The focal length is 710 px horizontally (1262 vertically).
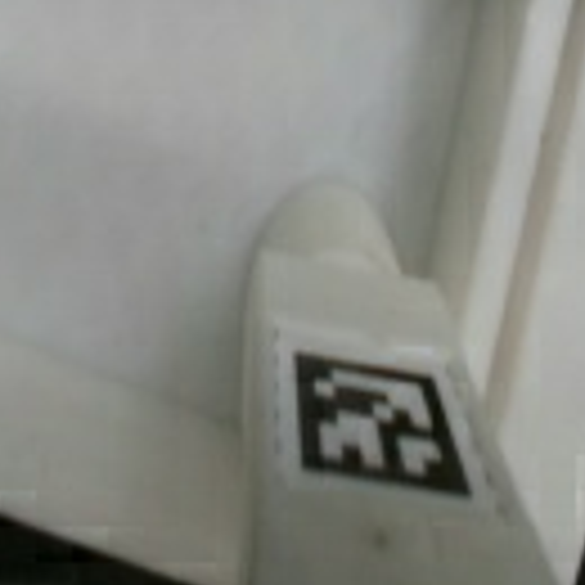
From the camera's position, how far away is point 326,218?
0.142 meters

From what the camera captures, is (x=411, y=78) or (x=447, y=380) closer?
(x=447, y=380)

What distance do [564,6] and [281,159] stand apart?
0.184ft

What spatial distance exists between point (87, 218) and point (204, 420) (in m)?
0.034

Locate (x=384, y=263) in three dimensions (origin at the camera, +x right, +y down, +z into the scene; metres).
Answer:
(0.018, -0.003, 0.141)

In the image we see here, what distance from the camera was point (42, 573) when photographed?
16.1 centimetres

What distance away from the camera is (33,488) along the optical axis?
0.130m

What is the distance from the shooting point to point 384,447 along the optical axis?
0.087m

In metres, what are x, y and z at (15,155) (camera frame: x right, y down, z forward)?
(-0.054, -0.015, 0.142)

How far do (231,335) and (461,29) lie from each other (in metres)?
0.059

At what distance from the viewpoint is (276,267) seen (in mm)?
117

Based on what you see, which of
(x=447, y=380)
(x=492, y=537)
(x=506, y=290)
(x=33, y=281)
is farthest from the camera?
(x=33, y=281)

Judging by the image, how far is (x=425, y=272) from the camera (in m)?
0.148

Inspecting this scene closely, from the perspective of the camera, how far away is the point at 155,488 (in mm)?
139

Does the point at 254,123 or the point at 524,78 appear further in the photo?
the point at 254,123

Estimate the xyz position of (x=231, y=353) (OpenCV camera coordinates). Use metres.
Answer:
(-0.013, 0.007, 0.151)

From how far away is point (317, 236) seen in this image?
0.459ft

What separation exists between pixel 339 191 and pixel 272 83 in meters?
0.018

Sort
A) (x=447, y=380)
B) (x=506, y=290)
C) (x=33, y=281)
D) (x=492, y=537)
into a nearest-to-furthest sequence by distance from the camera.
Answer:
1. (x=492, y=537)
2. (x=447, y=380)
3. (x=506, y=290)
4. (x=33, y=281)

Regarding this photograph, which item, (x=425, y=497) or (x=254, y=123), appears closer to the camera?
(x=425, y=497)

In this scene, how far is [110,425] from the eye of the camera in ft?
0.472

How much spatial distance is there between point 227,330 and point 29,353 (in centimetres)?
4.0
